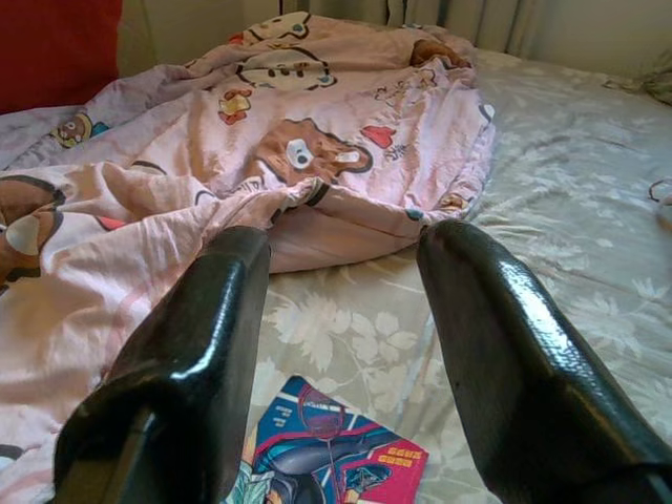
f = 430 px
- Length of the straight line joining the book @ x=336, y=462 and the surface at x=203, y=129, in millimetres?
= 563
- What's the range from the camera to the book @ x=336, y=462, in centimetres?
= 36.4
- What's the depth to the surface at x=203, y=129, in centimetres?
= 70.9
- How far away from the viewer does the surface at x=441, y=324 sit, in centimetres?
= 9.3
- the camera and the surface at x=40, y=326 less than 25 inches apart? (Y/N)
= Y.
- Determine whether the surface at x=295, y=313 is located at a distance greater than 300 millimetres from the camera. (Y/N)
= Y.
